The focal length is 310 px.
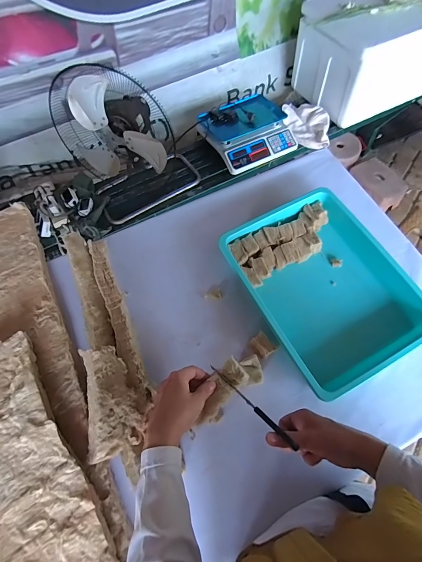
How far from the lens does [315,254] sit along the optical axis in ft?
2.063

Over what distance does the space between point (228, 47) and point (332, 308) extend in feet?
4.451

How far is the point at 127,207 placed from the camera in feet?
4.153

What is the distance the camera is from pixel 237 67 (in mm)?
1432

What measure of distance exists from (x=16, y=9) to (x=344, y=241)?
1286 millimetres

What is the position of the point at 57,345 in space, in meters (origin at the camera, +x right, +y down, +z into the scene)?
(-0.271, 0.113, 0.545)

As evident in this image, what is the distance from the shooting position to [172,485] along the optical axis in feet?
1.140

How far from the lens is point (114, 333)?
0.551 m

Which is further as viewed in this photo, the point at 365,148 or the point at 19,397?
the point at 365,148

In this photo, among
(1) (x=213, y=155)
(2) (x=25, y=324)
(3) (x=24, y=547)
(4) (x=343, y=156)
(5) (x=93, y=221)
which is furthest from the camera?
(4) (x=343, y=156)

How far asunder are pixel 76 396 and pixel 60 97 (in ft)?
3.245

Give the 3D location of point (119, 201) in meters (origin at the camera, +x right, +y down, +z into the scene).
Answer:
(-0.373, -0.327, 1.262)

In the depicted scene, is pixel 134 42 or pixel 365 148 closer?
pixel 134 42

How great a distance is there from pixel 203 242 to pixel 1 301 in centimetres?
41.0

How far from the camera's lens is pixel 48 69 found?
3.859 feet

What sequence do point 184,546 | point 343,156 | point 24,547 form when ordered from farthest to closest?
point 343,156
point 24,547
point 184,546

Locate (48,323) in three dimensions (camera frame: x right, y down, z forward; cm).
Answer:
(-29.5, 7.7, 56.0)

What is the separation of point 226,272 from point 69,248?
0.324 metres

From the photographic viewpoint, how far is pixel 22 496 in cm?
43.3

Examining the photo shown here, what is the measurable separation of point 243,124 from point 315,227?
855 millimetres

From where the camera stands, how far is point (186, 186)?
128.6 centimetres

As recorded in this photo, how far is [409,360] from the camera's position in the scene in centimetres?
54.0

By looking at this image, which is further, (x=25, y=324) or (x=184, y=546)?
(x=25, y=324)
